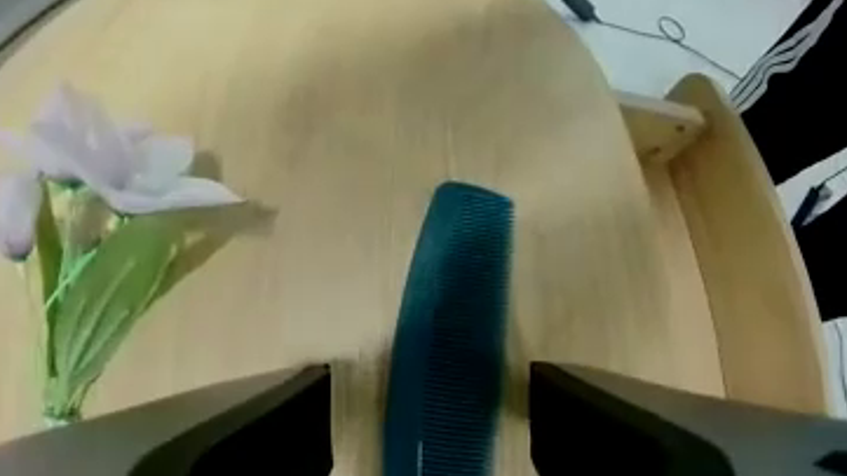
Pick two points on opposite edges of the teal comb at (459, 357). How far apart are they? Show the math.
Physical size ≈ 3.8 cm
Opposite edges: (392, 349), (506, 363)
Apparent size = √((506 - 392)² + (363 - 349)²) = 115 px
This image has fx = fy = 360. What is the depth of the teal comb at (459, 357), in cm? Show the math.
Distance = focal length × physical size / apparent size = 360 × 3.8 / 115 = 11.9 cm
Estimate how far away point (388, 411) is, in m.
0.10
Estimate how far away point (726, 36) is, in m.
1.00
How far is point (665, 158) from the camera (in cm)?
29.3
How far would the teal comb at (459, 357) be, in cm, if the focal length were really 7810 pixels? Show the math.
Distance = focal length × physical size / apparent size = 7810 × 3.8 / 115 = 258.1 cm
